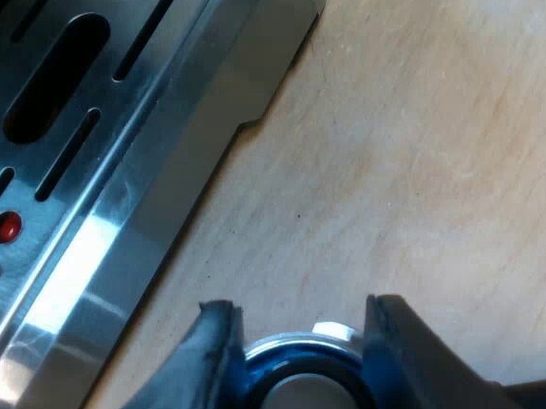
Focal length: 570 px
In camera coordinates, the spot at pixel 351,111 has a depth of 251 mm.
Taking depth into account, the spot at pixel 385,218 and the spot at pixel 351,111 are 52 mm apart.
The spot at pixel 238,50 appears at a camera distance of 212 mm.
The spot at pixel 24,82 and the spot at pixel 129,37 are 41 mm apart.
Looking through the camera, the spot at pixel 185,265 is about 235 mm away.
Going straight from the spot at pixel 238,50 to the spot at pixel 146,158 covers 54 mm.
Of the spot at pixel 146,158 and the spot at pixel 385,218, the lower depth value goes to the spot at pixel 146,158.
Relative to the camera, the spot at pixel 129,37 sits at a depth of 209 mm.
